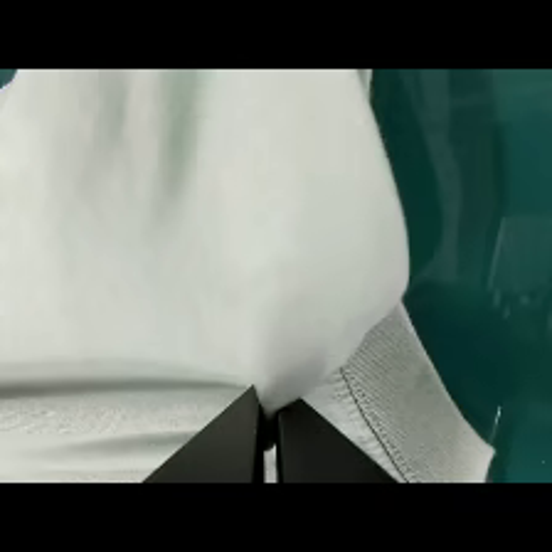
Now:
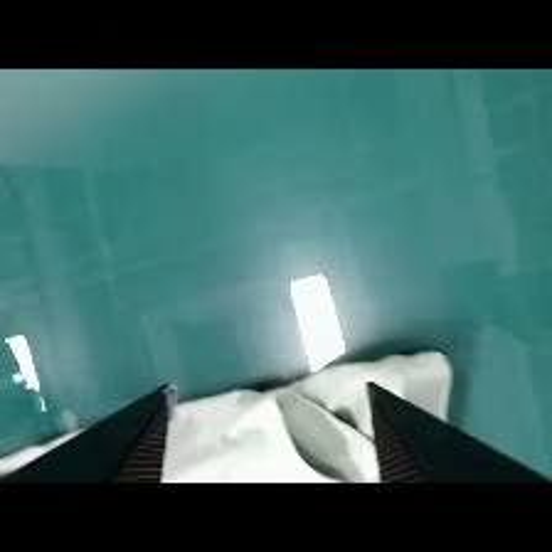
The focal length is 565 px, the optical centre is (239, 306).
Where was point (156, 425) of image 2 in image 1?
on the gripper
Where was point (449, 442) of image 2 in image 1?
on the gripper
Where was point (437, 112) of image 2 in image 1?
out of view
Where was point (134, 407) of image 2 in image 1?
on the gripper
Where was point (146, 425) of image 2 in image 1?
on the gripper
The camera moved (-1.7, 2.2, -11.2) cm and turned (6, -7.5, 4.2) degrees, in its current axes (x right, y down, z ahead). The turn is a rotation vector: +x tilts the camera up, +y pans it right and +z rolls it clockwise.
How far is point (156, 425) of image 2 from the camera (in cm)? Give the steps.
In image 1: it moves with the camera, so can't triangulate
Depth by eye ≈ 14.6 cm
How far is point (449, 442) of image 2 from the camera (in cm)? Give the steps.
In image 1: it moves with the camera, so can't triangulate
Depth by eye ≈ 12.2 cm
